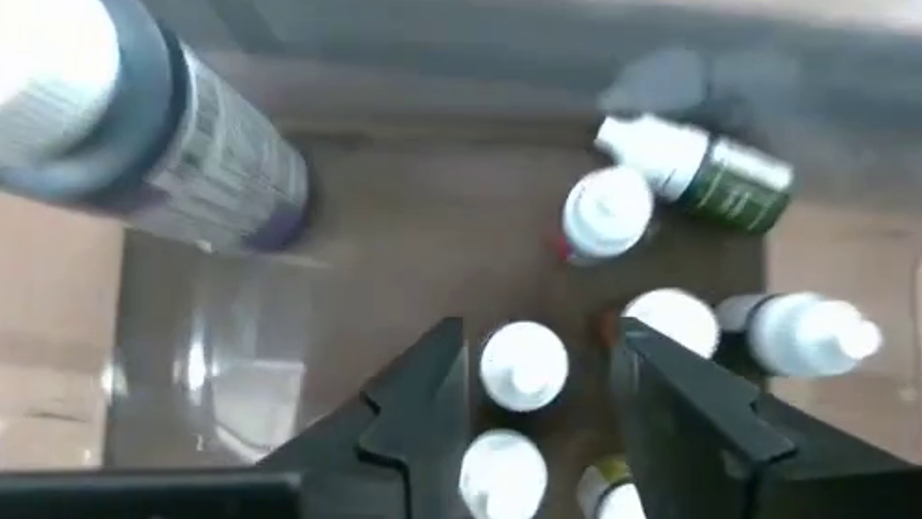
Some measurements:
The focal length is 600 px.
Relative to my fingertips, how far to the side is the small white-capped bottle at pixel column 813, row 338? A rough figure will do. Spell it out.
six centimetres right

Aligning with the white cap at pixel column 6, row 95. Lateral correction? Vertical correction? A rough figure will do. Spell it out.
seven centimetres left, then five centimetres up

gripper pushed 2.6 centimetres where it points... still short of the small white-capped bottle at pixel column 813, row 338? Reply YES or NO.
NO

